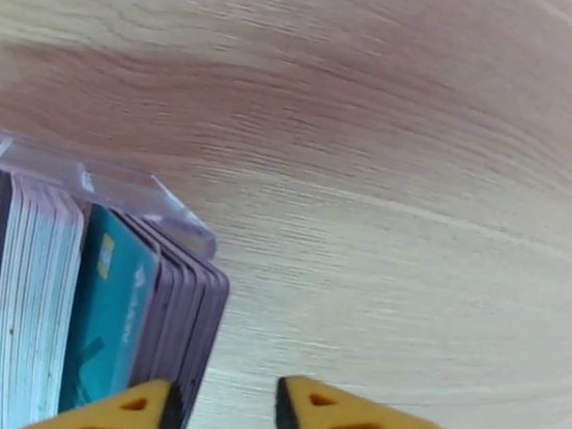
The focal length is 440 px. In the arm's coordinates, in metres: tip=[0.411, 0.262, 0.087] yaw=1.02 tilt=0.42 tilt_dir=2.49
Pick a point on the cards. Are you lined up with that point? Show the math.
Cards: at (105, 309)
Where the gripper would land: (220, 291)
Offset right in the picture ≈ -0.029 m
Offset up in the picture ≈ 0.019 m (measured in the arm's xy plane; from this camera angle, the point appears below the landing spot)
Picture right, in the arm's axes = (cos(yaw), sin(yaw)) = (cos(1.02), sin(1.02)) = (0.523, 0.852)
Picture up, in the arm's axes = (-sin(yaw), cos(yaw)) = (-0.852, 0.523)
Move = offset right * picture right + offset up * picture up = -0.029 * (0.523, 0.852) + 0.019 * (-0.852, 0.523) = (-0.031, -0.015) m
New position = tip + move = (0.411, 0.262) + (-0.031, -0.015) = (0.380, 0.247) m
Distance to move = sqrt((-0.031)^2 + (-0.015)^2) = 0.034 m
Lined up (within 0.02 m)? 0.034 >= 0.02, so no
